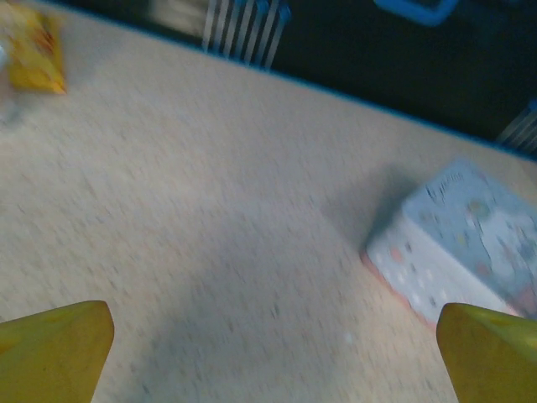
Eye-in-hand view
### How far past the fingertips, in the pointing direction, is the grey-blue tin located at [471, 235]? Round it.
7 inches

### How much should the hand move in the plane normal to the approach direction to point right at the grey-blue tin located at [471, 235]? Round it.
right by 7 inches, down by 3 inches

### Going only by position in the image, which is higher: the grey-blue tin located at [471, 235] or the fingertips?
the grey-blue tin located at [471, 235]

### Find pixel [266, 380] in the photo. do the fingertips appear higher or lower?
higher

